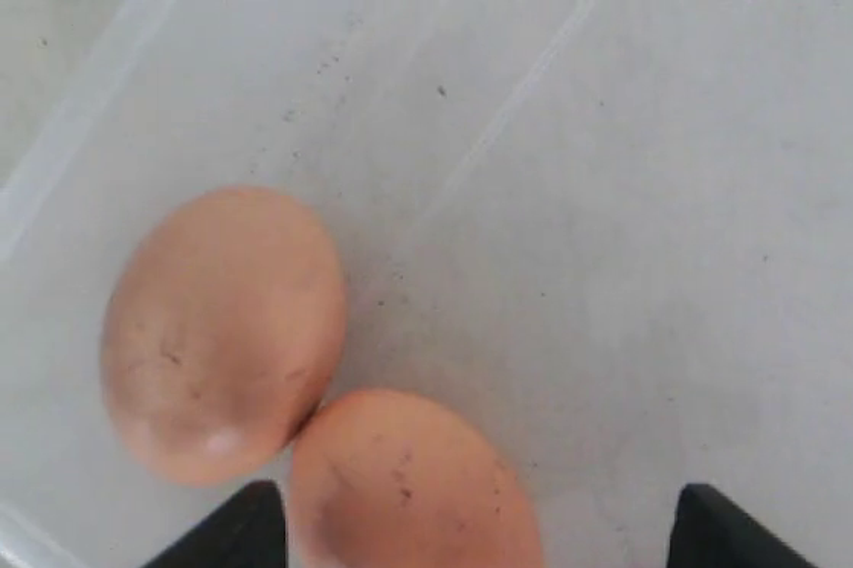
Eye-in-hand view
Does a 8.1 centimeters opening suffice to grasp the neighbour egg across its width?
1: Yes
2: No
1: Yes
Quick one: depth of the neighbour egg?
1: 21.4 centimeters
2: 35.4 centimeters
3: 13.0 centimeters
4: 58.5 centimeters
3: 13.0 centimeters
